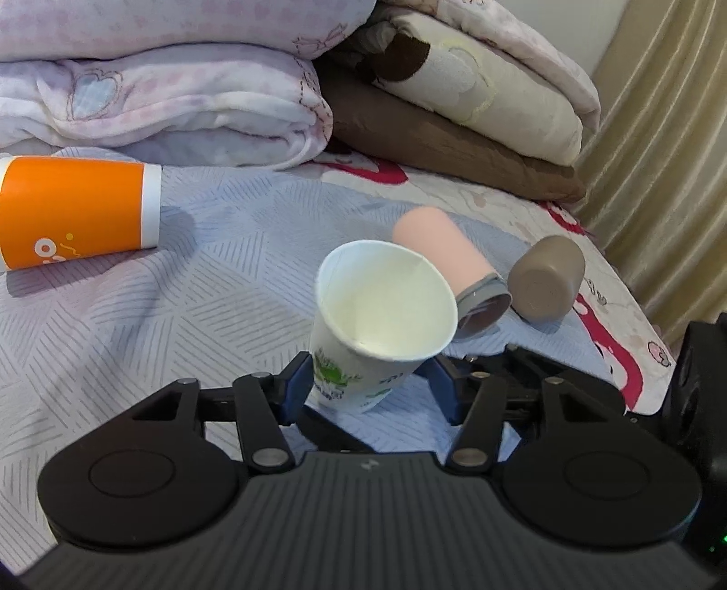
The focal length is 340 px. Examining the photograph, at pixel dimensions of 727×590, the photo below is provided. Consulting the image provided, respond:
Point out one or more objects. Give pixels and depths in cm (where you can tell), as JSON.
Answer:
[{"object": "grey patterned bedspread", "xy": [205, 309], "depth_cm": 19.7}, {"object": "orange cup", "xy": [77, 213]}, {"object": "tan cup", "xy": [545, 282], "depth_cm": 28.8}, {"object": "white paper cup", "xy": [364, 363], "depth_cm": 12.8}, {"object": "pink tumbler", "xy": [445, 254], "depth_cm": 25.1}]

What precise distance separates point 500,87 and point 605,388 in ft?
1.635

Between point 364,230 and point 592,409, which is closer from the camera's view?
point 592,409

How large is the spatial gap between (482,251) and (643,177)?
0.920 meters

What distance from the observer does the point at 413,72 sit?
405 millimetres

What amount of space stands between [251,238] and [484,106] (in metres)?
0.431

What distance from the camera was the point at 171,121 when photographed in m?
0.263

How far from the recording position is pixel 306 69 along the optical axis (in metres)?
0.341

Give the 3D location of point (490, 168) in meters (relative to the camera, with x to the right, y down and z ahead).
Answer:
(0.226, -0.209, 0.569)

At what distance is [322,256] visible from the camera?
274mm

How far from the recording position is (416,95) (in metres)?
0.448

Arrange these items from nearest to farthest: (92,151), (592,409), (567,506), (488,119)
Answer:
1. (567,506)
2. (592,409)
3. (92,151)
4. (488,119)

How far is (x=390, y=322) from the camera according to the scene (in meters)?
0.169

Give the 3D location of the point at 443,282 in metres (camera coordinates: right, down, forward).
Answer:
(0.036, 0.000, 0.158)

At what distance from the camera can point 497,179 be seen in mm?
593

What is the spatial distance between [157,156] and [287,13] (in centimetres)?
19.9

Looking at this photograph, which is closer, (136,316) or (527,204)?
(136,316)

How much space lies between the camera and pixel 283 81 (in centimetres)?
29.4
